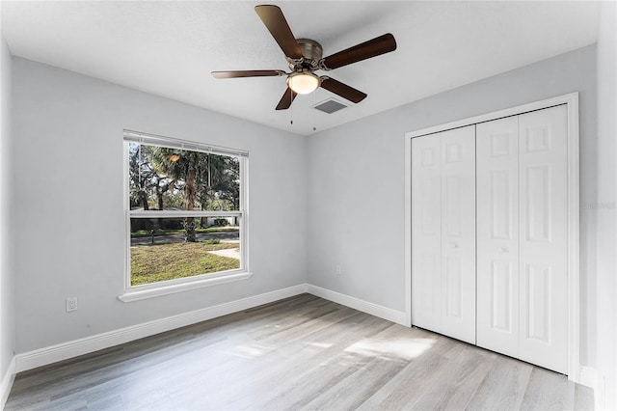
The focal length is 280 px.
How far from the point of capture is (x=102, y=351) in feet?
8.41

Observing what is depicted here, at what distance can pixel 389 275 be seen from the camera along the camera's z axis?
3361 mm

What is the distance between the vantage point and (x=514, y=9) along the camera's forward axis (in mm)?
1720

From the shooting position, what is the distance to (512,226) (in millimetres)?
2439

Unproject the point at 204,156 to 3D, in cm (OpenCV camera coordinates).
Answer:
(-128, -60, 346)

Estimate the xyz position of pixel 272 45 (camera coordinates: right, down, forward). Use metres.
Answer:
(-0.27, -1.20, 2.10)

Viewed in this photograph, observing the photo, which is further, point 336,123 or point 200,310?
point 336,123

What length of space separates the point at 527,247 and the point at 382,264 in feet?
4.88

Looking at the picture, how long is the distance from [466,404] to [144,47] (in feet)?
11.3

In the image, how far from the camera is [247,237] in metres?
3.80

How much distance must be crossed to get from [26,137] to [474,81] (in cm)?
396

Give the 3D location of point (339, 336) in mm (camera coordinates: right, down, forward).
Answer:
(328, 1369, 2930)

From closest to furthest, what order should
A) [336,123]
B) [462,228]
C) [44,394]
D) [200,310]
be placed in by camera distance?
[44,394]
[462,228]
[200,310]
[336,123]

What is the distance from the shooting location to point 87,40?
6.68 feet

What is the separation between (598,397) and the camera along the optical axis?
1.80 meters

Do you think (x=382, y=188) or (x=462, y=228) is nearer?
(x=462, y=228)

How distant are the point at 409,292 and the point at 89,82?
3851 mm

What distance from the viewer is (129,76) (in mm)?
2578

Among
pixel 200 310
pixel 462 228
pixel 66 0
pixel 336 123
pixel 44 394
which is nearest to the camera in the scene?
pixel 66 0

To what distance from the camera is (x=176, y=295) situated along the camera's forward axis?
10.3 feet

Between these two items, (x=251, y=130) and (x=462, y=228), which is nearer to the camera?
(x=462, y=228)

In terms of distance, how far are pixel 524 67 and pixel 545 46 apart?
274 millimetres

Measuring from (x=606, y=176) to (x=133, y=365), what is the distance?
3504 millimetres
